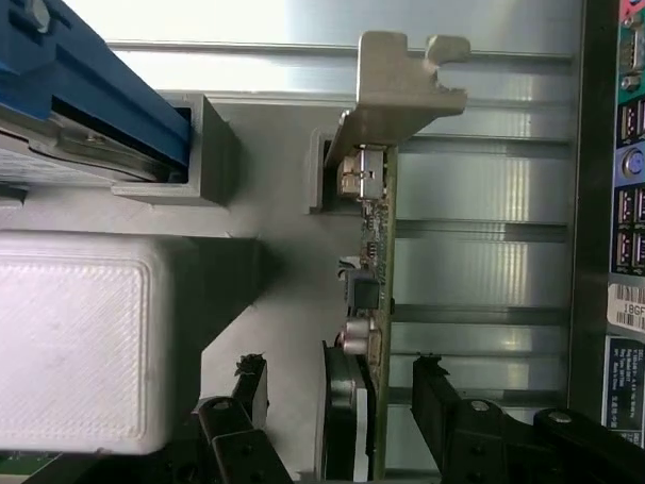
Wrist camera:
1. Is pixel (75,123) farther from the camera than the gpu at (374,261), or is it the other way around? Format: JSON
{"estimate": "gpu at (374,261)"}
2. Which is the far one, the white block at (75,339) or pixel (283,260)? Format: JSON
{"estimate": "pixel (283,260)"}
3. Depth to pixel (510,167), please. Answer in mm. Format: JSON
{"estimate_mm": 194}
4. What's the distance to pixel (440,272) from the camera position in mm? Format: JSON
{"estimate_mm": 196}
5. Say the depth of the grey holder tray at (276,184). Answer in mm. Format: JSON
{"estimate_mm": 191}
